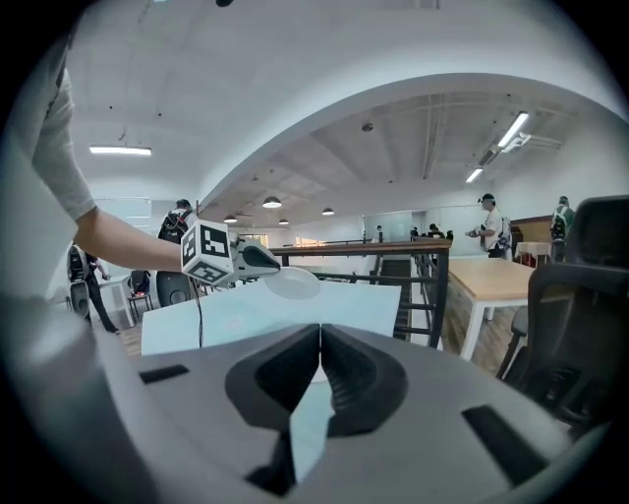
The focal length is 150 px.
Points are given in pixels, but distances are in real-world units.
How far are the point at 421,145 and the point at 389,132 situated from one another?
1.115m

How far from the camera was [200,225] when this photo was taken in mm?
198

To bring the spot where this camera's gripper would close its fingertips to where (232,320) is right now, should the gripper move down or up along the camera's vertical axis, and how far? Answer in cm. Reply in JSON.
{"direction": "down", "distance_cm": 22.8}

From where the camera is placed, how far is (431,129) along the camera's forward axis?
7.593ft

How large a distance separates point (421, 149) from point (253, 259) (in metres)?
5.150

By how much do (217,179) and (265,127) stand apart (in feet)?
4.570

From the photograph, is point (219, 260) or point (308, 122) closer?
point (219, 260)

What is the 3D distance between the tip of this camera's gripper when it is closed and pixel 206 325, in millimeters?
599

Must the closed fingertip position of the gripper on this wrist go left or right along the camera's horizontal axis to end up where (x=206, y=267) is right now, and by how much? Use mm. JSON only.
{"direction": "left", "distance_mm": 169}

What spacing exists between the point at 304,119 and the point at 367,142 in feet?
10.385

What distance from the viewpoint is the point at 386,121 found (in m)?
2.504

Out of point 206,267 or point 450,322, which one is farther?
point 450,322

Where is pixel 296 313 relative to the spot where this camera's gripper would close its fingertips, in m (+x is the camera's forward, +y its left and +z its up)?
(0.461, 0.092, -0.206)

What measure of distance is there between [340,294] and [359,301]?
123mm

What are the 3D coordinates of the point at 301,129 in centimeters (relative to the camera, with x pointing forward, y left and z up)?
(119.1, 18.9, 116.1)

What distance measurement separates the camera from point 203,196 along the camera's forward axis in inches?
101.49

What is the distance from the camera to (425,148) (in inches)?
125.87

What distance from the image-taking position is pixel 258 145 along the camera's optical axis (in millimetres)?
1415

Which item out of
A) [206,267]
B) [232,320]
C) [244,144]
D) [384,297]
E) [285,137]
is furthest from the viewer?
[244,144]

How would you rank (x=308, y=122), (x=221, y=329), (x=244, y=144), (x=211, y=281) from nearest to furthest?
(x=211, y=281) → (x=221, y=329) → (x=308, y=122) → (x=244, y=144)

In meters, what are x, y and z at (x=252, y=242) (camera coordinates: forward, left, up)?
(0.305, 0.150, 0.015)

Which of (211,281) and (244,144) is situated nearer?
(211,281)

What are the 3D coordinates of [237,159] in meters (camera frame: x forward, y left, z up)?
(1.701, 1.153, 1.241)

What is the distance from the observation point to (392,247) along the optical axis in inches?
34.29

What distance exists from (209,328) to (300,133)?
66.22 inches

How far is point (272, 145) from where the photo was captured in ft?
4.556

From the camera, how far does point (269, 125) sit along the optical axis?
131.7 cm
